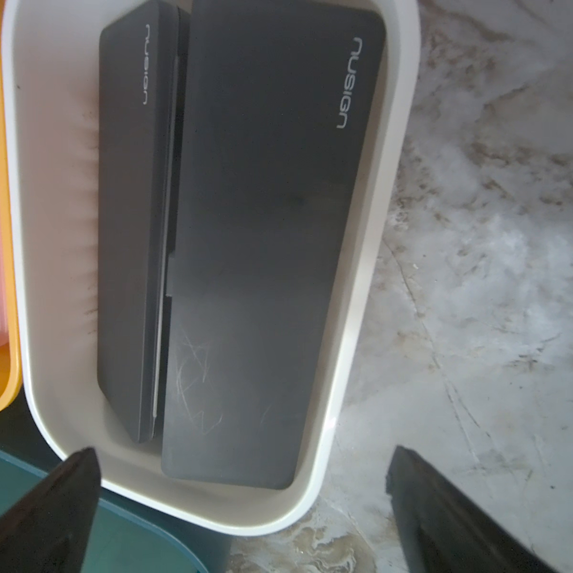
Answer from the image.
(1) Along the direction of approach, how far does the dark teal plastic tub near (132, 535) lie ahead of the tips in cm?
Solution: 5.0
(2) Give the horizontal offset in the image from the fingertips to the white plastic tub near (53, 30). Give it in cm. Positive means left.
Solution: 8.7
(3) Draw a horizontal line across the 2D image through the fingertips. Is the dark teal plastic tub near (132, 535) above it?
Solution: Nope.
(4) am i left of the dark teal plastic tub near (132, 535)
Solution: Nope.
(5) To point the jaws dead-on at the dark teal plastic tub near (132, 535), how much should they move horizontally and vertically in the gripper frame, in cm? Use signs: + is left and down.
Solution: (7.1, 13.0)
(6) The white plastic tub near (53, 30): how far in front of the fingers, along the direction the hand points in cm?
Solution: 11.1
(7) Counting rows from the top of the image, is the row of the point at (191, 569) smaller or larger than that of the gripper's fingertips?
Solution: Larger.
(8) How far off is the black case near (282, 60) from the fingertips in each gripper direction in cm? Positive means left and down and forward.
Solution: (-1.2, -10.3, 7.1)
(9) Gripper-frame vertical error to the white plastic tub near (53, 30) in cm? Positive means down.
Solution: -11.8
